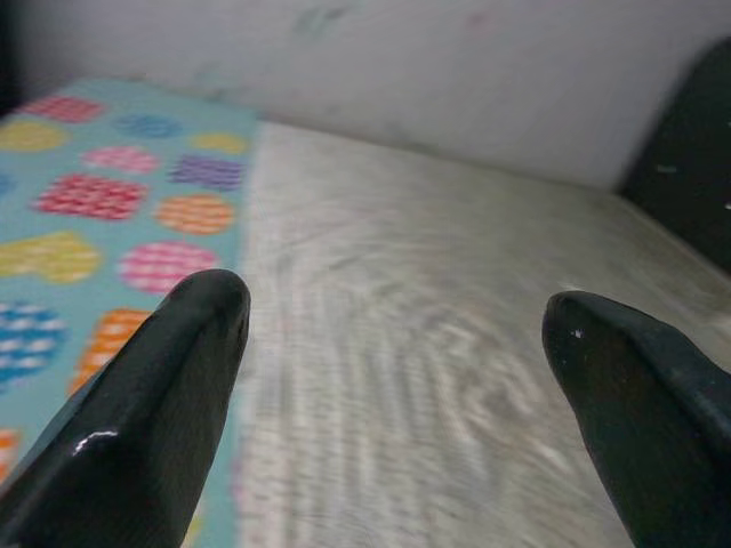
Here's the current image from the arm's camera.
The spot at column 272, row 154 sits one hundred six centimetres from the camera.
Measured from the camera, the spot at column 280, row 180 is ninety-six centimetres away.
The spot at column 10, row 307 sits fifty-one centimetres from the camera.
From the lens, the spot at column 371, row 354 is about sixty centimetres away.
As far as I can tell, the spot at column 147, row 208 is seventy-four centimetres from the camera.
As the crow flies, the spot at column 126, row 127 to the spot at column 340, row 521 is eighty-nine centimetres.
The depth of the spot at column 340, row 521 is forty-two centimetres.
The range from the camera to the spot at column 126, row 127 is ninety-five centimetres.
